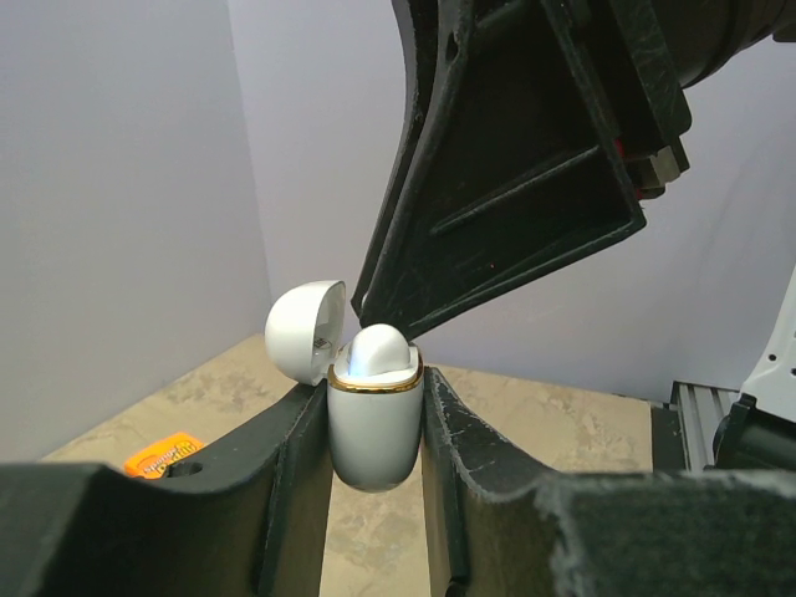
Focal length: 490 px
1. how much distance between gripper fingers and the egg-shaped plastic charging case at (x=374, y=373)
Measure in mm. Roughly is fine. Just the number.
41
